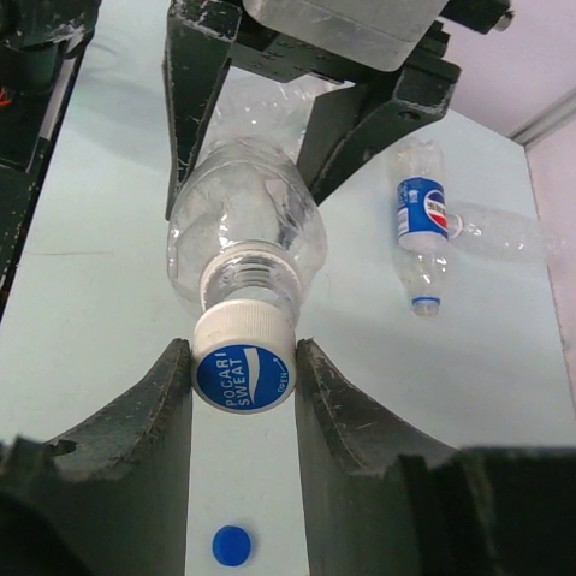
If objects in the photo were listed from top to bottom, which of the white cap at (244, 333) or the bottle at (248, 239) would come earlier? the bottle
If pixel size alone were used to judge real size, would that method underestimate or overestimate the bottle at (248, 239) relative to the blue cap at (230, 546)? overestimate
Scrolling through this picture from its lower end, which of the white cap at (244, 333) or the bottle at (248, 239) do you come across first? the white cap
